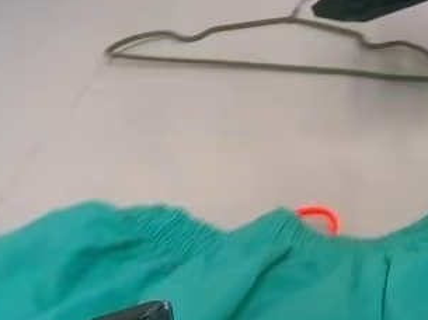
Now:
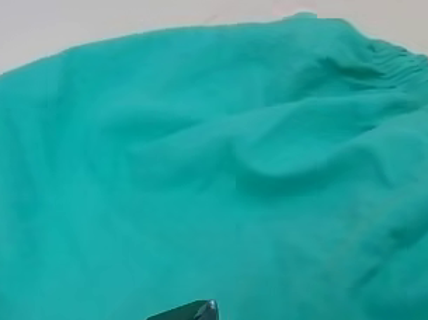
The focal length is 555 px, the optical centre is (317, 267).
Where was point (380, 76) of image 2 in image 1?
[142, 242]
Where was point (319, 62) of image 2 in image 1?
[78, 254]
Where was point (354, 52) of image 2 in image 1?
[112, 230]
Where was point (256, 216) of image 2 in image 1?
out of view
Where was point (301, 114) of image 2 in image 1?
[66, 314]
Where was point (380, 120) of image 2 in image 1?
[143, 292]
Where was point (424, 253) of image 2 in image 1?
out of view
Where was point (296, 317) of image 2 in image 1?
out of view
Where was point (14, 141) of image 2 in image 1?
out of view
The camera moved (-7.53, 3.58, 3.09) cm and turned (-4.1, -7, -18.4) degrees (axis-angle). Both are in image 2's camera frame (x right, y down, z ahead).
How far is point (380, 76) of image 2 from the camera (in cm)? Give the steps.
Match in image 1: (142, 242)
Lens distortion: small
Without the rotation = (142, 242) rotated by (4.1, 7, 18.4) degrees = (234, 162)
Disparity in x = 234 − 380 = -146 px
Pixels from centre = 234 − 317 = -83 px
Depth = (focal length × move right − pixels from centre × move ahead) / disparity = (555 × (-7.53) − (-83) × 3.09) / (-146) = (-4179.15 − (-256.47)) / (-146) = -3922.68 / (-146) = 26.9 cm
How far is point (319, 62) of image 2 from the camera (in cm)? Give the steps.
Match in image 1: (78, 254)
Lens distortion: small
Without the rotation = (78, 254) rotated by (4.1, 7, 18.4) degrees = (174, 154)
Disparity in x = 174 − 319 = -145 px
Pixels from centre = 174 − 317 = -143 px
Depth = (focal length × move right − pixels from centre × move ahead) / disparity = (555 × (-7.53) − (-143) × 3.09) / (-145) = (-4179.15 − (-441.87)) / (-145) = -3737.28 / (-145) = 25.8 cm
